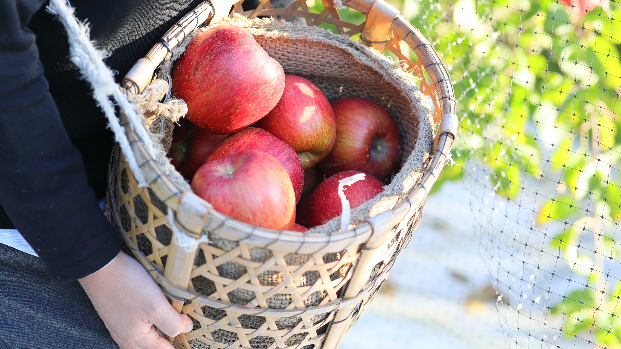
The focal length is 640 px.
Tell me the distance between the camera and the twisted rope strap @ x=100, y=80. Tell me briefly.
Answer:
Around 42.4 cm.
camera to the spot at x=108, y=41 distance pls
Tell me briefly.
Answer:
Close to 50.9 cm.
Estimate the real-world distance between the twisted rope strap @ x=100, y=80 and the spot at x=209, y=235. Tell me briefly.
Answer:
Close to 12.6 cm.
